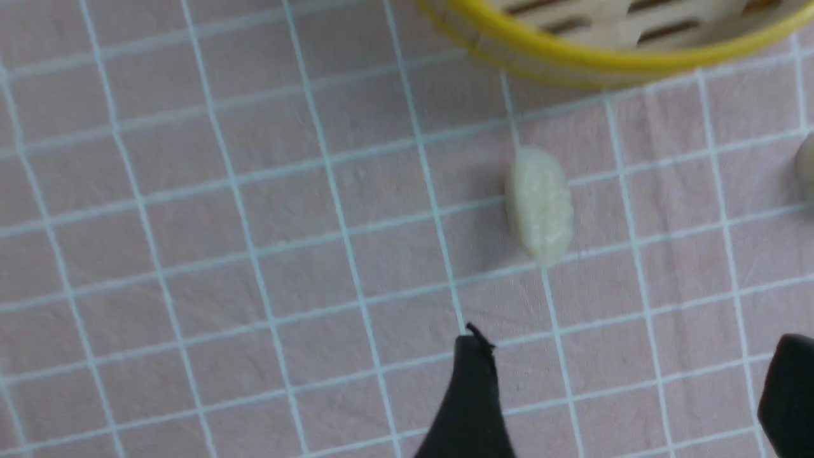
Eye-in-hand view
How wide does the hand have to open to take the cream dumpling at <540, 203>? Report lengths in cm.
3.3 cm

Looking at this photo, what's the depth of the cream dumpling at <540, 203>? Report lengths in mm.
290 mm

